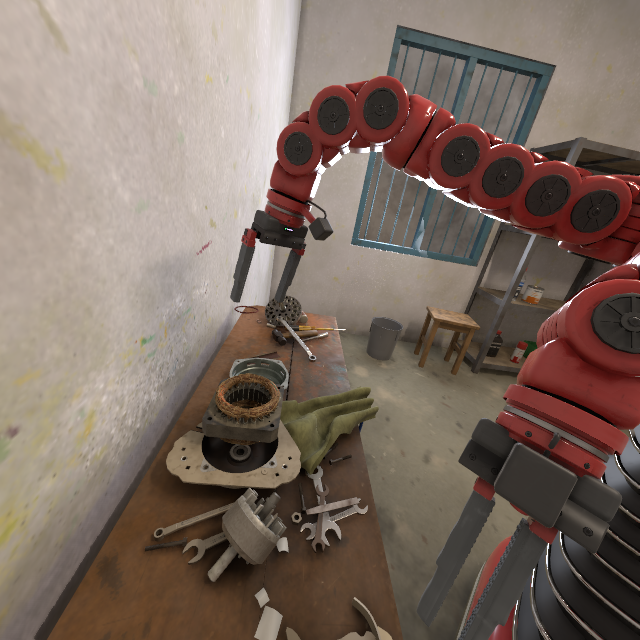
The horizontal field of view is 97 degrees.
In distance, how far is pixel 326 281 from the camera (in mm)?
2290

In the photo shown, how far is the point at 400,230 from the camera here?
3.985 metres

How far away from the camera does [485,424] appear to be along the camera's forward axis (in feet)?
0.692

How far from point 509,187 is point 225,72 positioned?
0.617m

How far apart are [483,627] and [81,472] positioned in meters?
0.411

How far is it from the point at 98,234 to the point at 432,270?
231.0 centimetres

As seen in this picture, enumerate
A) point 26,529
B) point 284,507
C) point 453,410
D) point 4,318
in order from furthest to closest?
1. point 453,410
2. point 284,507
3. point 26,529
4. point 4,318

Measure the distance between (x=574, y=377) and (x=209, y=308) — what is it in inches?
27.99

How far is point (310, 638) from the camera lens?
0.937 ft

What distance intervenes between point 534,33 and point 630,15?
1.869 feet

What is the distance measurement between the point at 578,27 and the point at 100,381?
2940 millimetres

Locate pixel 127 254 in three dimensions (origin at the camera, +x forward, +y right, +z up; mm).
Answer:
(353, -242, 82)

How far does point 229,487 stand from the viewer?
40.7 centimetres

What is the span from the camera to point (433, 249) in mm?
4105

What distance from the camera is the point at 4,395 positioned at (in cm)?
22.3

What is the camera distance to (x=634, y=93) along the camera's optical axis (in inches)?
72.80

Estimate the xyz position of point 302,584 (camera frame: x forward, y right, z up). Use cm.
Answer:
(32.4, -2.0, -30.5)

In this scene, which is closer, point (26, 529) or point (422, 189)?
point (26, 529)

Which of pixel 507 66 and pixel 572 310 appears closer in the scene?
pixel 572 310

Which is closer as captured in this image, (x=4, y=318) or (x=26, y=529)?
(x=4, y=318)

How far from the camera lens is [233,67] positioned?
64.1cm

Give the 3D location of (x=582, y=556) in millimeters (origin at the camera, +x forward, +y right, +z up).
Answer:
(587, 547, -493)

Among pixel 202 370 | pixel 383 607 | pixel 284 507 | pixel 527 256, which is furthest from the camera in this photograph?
pixel 527 256
